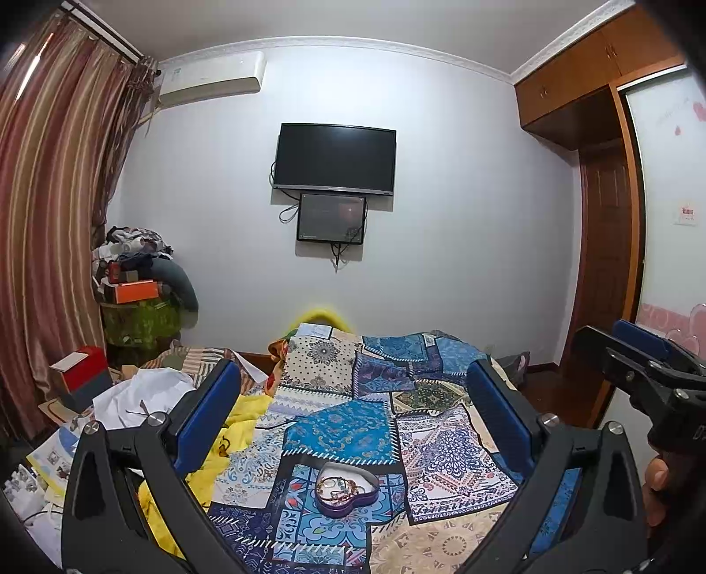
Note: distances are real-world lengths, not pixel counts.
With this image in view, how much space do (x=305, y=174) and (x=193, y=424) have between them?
5.340ft

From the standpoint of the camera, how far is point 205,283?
163.3cm

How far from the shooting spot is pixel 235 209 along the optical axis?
1.58 m

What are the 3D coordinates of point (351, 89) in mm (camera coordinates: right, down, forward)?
(-22, -1330, 1508)

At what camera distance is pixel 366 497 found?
312 millimetres

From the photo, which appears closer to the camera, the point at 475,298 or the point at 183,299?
the point at 183,299

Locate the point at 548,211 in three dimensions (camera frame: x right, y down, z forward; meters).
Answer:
(1.570, -0.594, 1.726)

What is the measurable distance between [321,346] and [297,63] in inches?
74.88

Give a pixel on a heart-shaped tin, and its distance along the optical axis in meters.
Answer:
(347, 488), 0.332 meters

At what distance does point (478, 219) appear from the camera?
1700mm

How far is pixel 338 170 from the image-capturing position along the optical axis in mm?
1528

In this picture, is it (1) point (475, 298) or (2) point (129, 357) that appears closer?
(2) point (129, 357)

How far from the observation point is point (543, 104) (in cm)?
125.6

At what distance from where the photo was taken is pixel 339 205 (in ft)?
5.10

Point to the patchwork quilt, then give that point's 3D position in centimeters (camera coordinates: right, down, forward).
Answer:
(353, 431), at (-0.1, 30.1, 50.0)

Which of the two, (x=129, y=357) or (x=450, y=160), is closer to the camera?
(x=129, y=357)

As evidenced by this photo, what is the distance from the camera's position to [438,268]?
5.686ft

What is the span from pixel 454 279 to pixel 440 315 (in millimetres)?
264

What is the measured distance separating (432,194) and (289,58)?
1.47 meters
